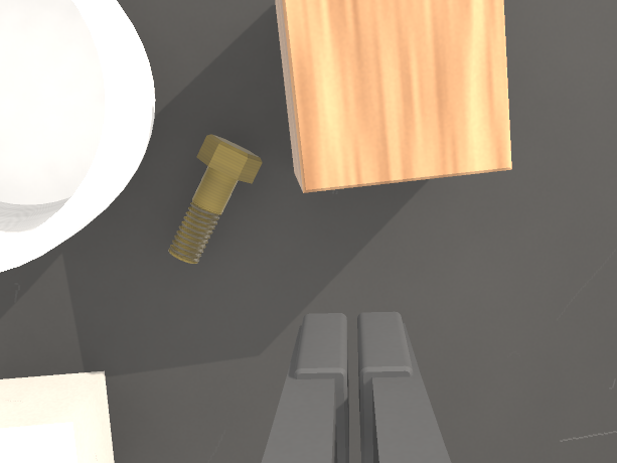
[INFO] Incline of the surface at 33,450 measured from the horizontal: 0°
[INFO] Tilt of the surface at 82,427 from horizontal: 90°
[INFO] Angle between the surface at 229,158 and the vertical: 90°
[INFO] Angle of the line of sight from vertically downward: 11°
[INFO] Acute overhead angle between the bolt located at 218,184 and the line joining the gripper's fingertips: 62°
